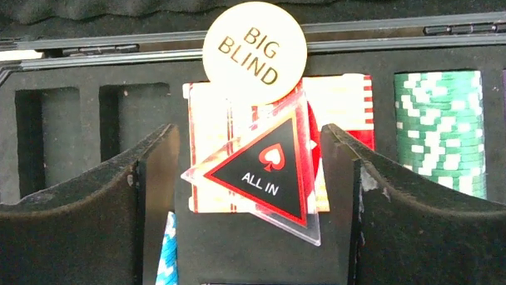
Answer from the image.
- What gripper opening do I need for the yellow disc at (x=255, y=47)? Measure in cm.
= 5.0
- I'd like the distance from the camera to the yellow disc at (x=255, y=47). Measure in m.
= 0.174
